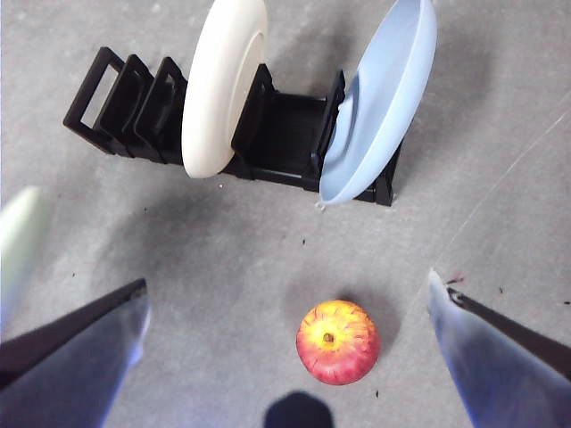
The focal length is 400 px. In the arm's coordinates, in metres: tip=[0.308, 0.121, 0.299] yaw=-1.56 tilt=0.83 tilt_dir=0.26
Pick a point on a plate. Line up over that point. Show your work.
Plate: pixel (228, 55)
Where the gripper would land: (365, 358)
Gap right in the picture ≈ -0.080 m
Gap up in the picture ≈ 0.219 m
Picture right, in the arm's axes = (cos(yaw), sin(yaw)) = (cos(-1.56), sin(-1.56)) = (0.011, -1.000)
Picture up, in the arm's axes = (-sin(yaw), cos(yaw)) = (1.000, 0.011)
Move = gap right × picture right + gap up × picture up = -0.080 × (0.011, -1.000) + 0.219 × (1.000, 0.011) = (0.218, 0.082) m
New position = tip + move = (0.308, 0.121) + (0.218, 0.082) = (0.526, 0.203) m
Distance to move = √(0.218² + 0.082²) = 0.233 m
Lined up to begin with (within 0.02 m)? 0.233 ≥ 0.02, so no
